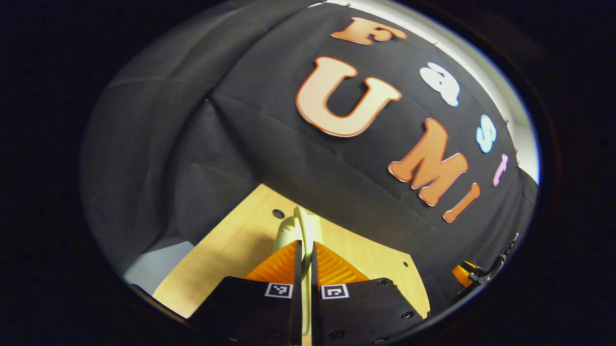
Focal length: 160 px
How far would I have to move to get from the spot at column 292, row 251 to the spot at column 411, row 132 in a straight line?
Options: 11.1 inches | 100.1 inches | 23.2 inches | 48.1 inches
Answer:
23.2 inches
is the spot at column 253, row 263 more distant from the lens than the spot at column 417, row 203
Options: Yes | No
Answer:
No
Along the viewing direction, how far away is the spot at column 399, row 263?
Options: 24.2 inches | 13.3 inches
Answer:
24.2 inches
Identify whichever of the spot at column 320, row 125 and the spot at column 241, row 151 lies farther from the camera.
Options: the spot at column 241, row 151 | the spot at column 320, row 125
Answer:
the spot at column 241, row 151
